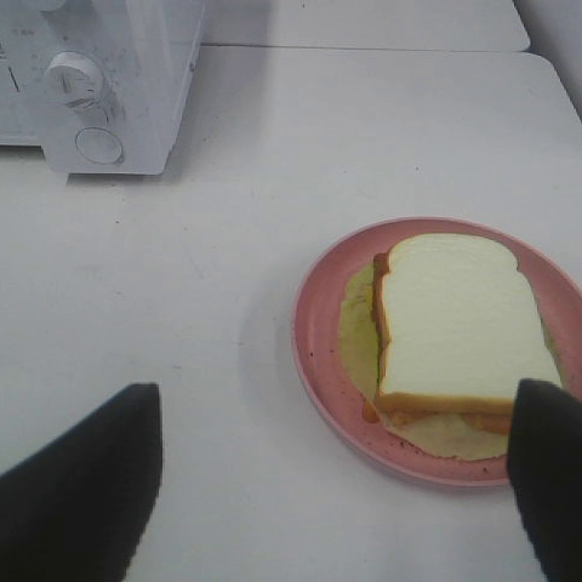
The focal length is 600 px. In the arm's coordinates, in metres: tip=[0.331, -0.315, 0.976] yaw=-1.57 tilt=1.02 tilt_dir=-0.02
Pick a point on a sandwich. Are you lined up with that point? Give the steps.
Sandwich: at (458, 329)
Spot straight below the gripper: below the image
Error right in the image ≈ 0.089 m
Error up in the image ≈ 0.149 m
Image right, in the arm's axes = (cos(yaw), sin(yaw)) = (cos(-1.57), sin(-1.57)) = (0.001, -1.000)
Image up, in the arm's axes = (-sin(yaw), cos(yaw)) = (1.000, 0.001)
Move = error right × image right + error up × image up = 0.089 × (0.001, -1.000) + 0.149 × (1.000, 0.001) = (0.149, -0.089) m
New position = tip + move = (0.331, -0.315) + (0.149, -0.089) = (0.480, -0.404) m
Distance to move = √(0.149² + (-0.089)²) = 0.174 m
Lined up (within 0.02 m)? 0.174 ≥ 0.02, so no
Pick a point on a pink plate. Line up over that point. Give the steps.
Pink plate: at (319, 329)
Spot straight below the gripper: below the image
Error right in the image ≈ 0.004 m
Error up in the image ≈ 0.174 m
Image right, in the arm's axes = (cos(yaw), sin(yaw)) = (cos(-1.57), sin(-1.57)) = (0.001, -1.000)
Image up, in the arm's axes = (-sin(yaw), cos(yaw)) = (1.000, 0.001)
Move = error right × image right + error up × image up = 0.004 × (0.001, -1.000) + 0.174 × (1.000, 0.001) = (0.174, -0.004) m
New position = tip + move = (0.331, -0.315) + (0.174, -0.004) = (0.505, -0.319) m
Distance to move = √(0.174² + (-0.004)²) = 0.174 m
Already lined up (within 0.02 m)? 0.174 ≥ 0.02, so no
